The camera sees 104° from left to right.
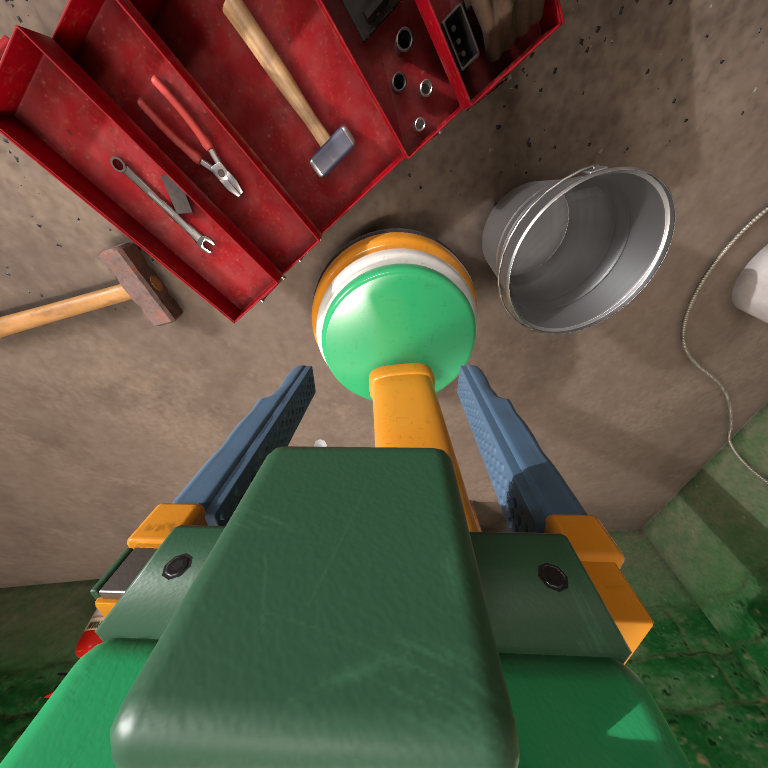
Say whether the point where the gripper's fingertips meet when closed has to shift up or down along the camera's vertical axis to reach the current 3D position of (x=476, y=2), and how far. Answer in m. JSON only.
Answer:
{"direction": "up", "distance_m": 0.461}

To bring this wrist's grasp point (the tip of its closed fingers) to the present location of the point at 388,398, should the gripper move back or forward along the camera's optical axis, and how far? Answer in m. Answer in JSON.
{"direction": "forward", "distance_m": 0.456}

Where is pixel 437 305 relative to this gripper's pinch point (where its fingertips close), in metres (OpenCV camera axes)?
(0.110, -0.160, 0.451)

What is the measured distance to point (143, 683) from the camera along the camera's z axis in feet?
0.079

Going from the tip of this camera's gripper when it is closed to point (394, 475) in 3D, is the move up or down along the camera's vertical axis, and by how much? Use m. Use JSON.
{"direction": "down", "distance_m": 0.016}

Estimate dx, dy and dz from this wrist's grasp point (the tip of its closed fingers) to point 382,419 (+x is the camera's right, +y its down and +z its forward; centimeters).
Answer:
(-0.4, 7.2, 41.4)

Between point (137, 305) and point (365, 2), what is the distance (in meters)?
0.790

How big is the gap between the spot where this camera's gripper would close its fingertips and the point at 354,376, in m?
0.555

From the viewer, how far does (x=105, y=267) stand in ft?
2.362

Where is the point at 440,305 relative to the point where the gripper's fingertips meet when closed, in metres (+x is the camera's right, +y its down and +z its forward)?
(0.117, -0.160, 0.451)

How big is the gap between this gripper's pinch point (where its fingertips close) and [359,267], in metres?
0.496

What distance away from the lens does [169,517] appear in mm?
73

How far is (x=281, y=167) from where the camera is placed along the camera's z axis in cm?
61.9

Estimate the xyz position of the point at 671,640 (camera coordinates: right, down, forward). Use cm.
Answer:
(136.1, 121.4, 141.2)

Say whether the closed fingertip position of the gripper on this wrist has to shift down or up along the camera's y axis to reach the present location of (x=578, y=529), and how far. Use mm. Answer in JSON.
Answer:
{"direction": "down", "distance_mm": 37}

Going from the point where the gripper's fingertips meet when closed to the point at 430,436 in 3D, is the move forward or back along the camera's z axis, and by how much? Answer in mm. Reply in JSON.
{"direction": "forward", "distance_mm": 366}

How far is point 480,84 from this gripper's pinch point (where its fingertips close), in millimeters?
539

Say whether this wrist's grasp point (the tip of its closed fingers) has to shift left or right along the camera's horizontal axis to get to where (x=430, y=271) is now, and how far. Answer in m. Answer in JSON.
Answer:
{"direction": "right", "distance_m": 0.090}

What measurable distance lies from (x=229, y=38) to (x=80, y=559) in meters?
2.348

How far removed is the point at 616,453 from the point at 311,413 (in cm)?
132.6
